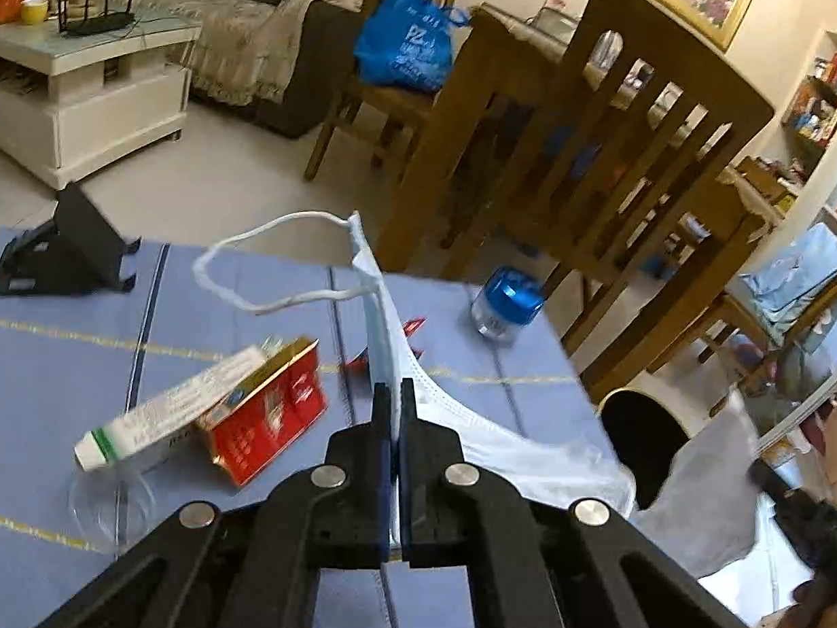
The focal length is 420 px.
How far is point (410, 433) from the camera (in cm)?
9.4
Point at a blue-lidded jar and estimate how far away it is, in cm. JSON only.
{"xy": [512, 298], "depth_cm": 40.4}
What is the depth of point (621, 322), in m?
1.491
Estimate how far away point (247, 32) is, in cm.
131.0
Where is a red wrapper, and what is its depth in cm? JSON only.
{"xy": [270, 409], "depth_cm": 25.4}
